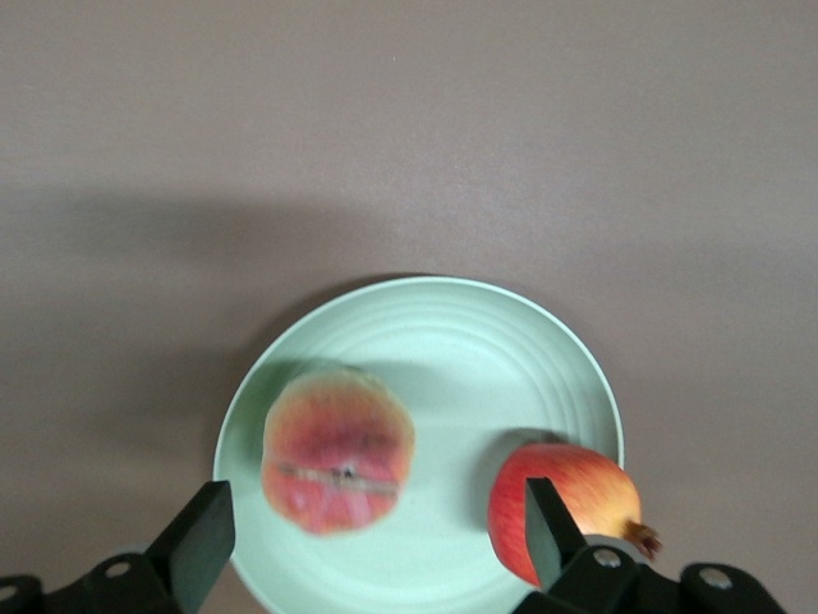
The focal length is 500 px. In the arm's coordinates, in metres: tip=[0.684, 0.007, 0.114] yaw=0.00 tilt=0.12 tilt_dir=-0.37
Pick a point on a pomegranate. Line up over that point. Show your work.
Pomegranate: pixel (591, 491)
Where the gripper would land: (371, 416)
Gap right in the image ~ 0.108 m
Gap up in the image ~ -0.045 m
Image right, in the arm's axes = (cos(yaw), sin(yaw)) = (cos(0.00), sin(0.00)) = (1.000, 0.000)
Image up, in the arm's axes = (-sin(yaw), cos(yaw)) = (0.000, 1.000)
Move = gap right * image right + gap up * image up = 0.108 * (1.000, 0.000) + (-0.045) * (0.000, 1.000) = (0.108, -0.045) m
Goal = tip + move = (0.684, 0.007) + (0.108, -0.045) = (0.792, -0.038) m
Distance to move = sqrt(0.108**2 + (-0.045)**2) = 0.117 m
Already lined up (within 0.02 m)? 0.117 >= 0.02, so no
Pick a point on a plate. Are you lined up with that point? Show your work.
Plate: pixel (422, 292)
Where the gripper would land: (371, 416)
Gap right in the image ~ 0.030 m
Gap up in the image ~ 0.052 m
Image right, in the arm's axes = (cos(yaw), sin(yaw)) = (cos(0.00), sin(0.00)) = (1.000, 0.000)
Image up, in the arm's axes = (-sin(yaw), cos(yaw)) = (0.000, 1.000)
Move = gap right * image right + gap up * image up = 0.030 * (1.000, 0.000) + 0.052 * (0.000, 1.000) = (0.030, 0.052) m
Goal = tip + move = (0.684, 0.007) + (0.030, 0.052) = (0.714, 0.059) m
Distance to move = sqrt(0.030**2 + 0.052**2) = 0.060 m
Lined up (within 0.02 m)? 0.060 >= 0.02, so no
